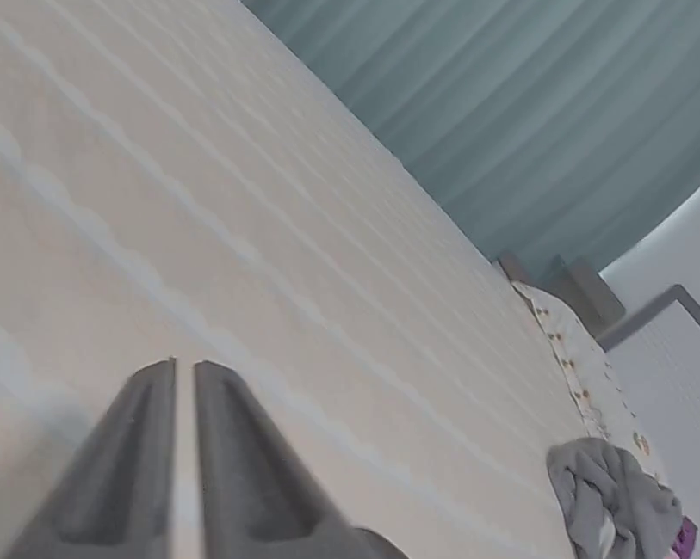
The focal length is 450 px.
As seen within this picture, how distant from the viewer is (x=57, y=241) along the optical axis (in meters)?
0.15

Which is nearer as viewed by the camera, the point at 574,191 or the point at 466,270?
the point at 466,270

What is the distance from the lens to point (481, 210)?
1.64 m

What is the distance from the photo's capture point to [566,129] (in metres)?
1.49

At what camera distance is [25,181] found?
147mm

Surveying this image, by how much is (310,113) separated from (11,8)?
0.52m

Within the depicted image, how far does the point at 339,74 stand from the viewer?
1.31 meters

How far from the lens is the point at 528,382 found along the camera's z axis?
778mm

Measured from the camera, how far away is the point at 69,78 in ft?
0.67

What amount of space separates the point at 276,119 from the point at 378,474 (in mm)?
392

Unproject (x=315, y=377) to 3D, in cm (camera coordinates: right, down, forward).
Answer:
(-1.8, 5.5, 26.3)

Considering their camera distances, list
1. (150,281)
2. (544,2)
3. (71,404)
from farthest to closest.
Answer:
1. (544,2)
2. (150,281)
3. (71,404)

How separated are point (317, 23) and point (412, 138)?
1.596 feet

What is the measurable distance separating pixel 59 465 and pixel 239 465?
0.08 m

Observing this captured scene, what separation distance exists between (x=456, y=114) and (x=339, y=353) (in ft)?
4.28

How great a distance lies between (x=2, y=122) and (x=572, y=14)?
1.60m

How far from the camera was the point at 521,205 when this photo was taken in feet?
5.39

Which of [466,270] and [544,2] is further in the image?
[544,2]

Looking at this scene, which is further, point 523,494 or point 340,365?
point 523,494

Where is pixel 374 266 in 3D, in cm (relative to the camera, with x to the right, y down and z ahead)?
(2.4, -1.3, 46.5)

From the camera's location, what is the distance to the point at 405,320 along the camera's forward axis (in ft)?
1.47

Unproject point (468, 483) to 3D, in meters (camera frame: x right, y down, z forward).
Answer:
(0.097, 0.159, 0.363)

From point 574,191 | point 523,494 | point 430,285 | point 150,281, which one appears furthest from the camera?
point 574,191
